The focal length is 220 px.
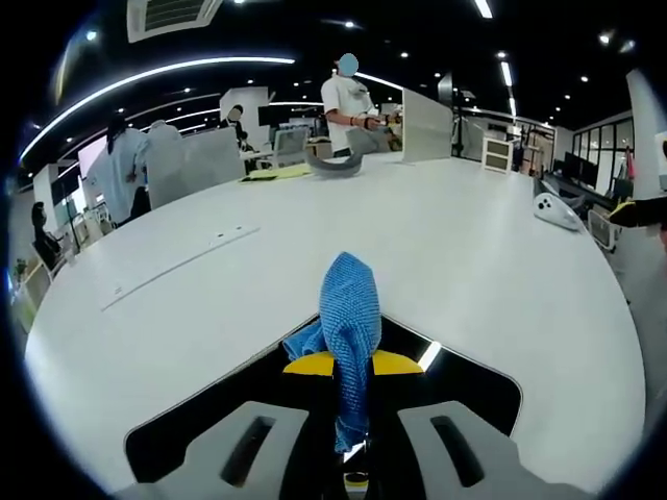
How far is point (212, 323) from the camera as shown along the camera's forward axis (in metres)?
0.159

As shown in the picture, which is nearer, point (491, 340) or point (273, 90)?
point (491, 340)

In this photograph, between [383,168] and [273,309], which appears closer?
[273,309]

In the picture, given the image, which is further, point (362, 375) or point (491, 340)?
point (491, 340)

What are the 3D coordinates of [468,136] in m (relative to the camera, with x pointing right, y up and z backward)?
(1.112, 1.068, -1.559)

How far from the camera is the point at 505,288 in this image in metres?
0.181

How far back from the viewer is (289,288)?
7.94 inches

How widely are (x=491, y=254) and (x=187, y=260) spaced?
409 mm

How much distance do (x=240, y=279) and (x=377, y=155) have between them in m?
1.197

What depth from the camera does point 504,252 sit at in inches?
9.40

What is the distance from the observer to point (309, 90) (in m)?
4.931

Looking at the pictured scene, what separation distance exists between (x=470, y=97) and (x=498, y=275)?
275.55 inches

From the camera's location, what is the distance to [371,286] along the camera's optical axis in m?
0.132

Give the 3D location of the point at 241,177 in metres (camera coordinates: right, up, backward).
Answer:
(-0.479, 0.352, -0.881)

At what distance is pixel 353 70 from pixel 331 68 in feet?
14.700

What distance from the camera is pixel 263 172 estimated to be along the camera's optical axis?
2.559ft

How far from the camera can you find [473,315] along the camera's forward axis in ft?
0.519
